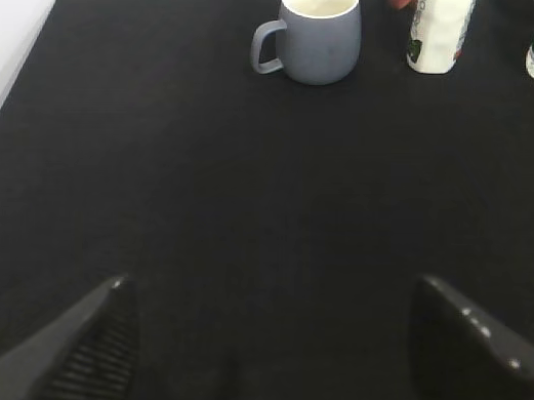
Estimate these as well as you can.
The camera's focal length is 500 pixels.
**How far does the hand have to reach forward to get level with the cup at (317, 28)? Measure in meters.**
about 0.398 m

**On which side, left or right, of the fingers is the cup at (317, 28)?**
right

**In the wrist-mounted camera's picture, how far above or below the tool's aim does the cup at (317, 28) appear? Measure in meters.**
0.036 m up

